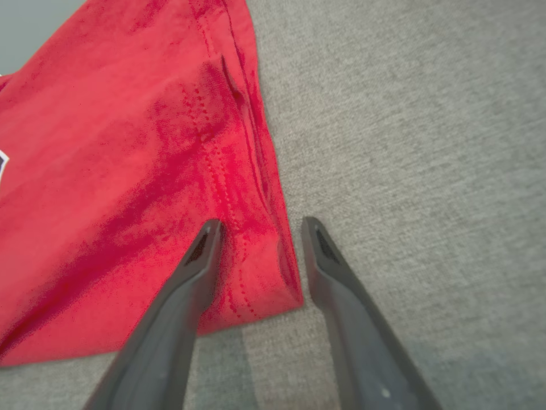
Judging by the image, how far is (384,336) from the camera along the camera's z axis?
2.54 inches

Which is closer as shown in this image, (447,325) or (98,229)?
(447,325)

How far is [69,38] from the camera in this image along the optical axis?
178 millimetres

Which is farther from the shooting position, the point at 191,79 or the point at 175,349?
the point at 191,79

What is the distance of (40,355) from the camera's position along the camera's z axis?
0.340 feet

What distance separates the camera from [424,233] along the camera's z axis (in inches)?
3.37

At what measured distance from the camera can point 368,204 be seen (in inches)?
3.67

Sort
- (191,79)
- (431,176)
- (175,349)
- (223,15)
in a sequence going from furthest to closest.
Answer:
(223,15) > (191,79) > (431,176) > (175,349)

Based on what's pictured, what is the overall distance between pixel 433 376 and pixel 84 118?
0.19 m

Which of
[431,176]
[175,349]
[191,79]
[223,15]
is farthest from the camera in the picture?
[223,15]

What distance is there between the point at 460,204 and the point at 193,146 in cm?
9.7

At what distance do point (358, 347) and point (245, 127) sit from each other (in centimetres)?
8.8

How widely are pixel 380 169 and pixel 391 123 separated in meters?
0.02

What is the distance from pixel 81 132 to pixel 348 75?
139 mm

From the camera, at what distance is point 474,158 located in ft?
0.29

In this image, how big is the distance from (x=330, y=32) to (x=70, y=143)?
0.14 metres

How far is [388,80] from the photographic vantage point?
0.363 ft

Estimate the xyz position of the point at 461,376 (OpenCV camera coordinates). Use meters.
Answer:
(0.046, 0.042, 0.071)

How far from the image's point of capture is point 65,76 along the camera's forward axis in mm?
175

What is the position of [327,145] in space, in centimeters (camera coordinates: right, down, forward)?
(2.0, -2.2, 10.6)

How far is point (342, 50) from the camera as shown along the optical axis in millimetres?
124

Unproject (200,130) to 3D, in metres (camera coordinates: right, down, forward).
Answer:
(-0.031, -0.032, 0.117)

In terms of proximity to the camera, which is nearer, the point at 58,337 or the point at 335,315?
the point at 335,315
